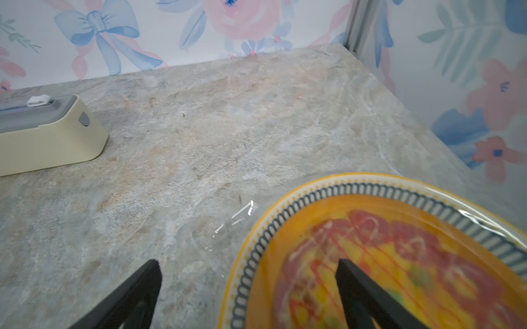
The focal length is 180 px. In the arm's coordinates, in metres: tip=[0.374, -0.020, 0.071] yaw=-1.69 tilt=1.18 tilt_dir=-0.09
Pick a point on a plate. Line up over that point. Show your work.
Plate: pixel (438, 250)
Where the gripper would land: (256, 283)
Error right in the picture ≈ 0.123 m
Error up in the picture ≈ 0.018 m
Picture right, in the arm's axes = (cos(yaw), sin(yaw)) = (cos(-1.69), sin(-1.69)) = (-0.119, -0.993)
Picture up, in the arm's axes = (-sin(yaw), cos(yaw)) = (0.993, -0.119)
Move = error right * picture right + error up * picture up = 0.123 * (-0.119, -0.993) + 0.018 * (0.993, -0.119) = (0.003, -0.124) m
New position = tip + move = (0.374, -0.020) + (0.003, -0.124) = (0.377, -0.144) m
Length of the move = sqrt(0.003^2 + (-0.124)^2) = 0.124 m
Lined up before moving (within 0.02 m)? 0.124 >= 0.02, so no
